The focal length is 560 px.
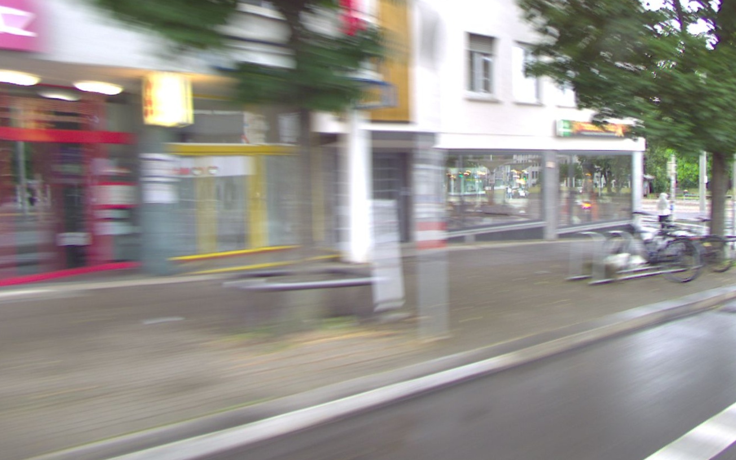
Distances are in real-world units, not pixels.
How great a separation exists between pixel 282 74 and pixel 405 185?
9287mm

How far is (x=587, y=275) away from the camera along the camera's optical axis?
9.37 m

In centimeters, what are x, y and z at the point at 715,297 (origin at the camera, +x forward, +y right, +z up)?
(828, 519, -97)

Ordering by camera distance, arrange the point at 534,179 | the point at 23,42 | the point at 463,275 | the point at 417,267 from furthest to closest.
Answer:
1. the point at 534,179
2. the point at 417,267
3. the point at 463,275
4. the point at 23,42

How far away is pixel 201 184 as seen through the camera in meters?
11.0

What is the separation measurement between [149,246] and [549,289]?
6.35m

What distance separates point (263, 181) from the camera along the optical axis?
1191 cm

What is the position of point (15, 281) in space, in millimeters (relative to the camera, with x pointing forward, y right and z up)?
(8176, -5007, -705)

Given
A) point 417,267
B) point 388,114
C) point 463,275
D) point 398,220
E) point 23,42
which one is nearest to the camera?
point 23,42

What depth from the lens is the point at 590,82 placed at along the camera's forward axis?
10811mm

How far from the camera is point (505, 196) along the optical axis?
82.8 feet

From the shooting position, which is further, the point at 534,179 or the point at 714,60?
the point at 534,179

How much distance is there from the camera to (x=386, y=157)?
1502 cm

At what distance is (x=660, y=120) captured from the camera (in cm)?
991

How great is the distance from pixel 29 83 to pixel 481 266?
8407 millimetres

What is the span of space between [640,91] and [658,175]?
6993 centimetres

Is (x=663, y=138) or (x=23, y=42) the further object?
(x=663, y=138)

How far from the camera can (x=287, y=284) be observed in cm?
833

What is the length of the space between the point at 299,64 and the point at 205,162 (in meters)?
6.69

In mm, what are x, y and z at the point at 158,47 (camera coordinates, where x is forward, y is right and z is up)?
(5333, -1996, 1683)

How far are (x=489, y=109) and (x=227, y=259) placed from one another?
8328mm

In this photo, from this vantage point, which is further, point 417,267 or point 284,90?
point 417,267

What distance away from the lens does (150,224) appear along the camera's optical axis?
9.10 m
